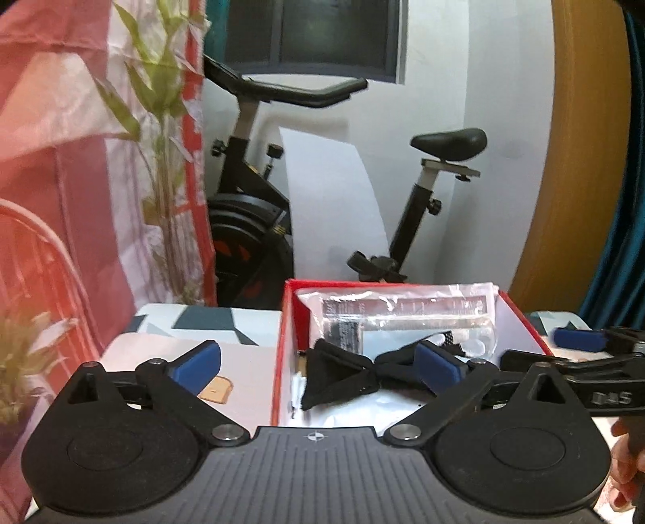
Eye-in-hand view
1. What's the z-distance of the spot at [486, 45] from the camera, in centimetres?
Seen from the camera, the spot at [486, 45] lies at a depth of 72.0 cm.
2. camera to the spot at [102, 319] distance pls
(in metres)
The z-distance from the camera to the spot at [102, 319] is 0.376 m.
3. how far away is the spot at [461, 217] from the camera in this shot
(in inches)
The spot at [461, 217] appears at a camera distance of 42.7 in.
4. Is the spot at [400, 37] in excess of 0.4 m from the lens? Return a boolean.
true
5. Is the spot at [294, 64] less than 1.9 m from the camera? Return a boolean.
true
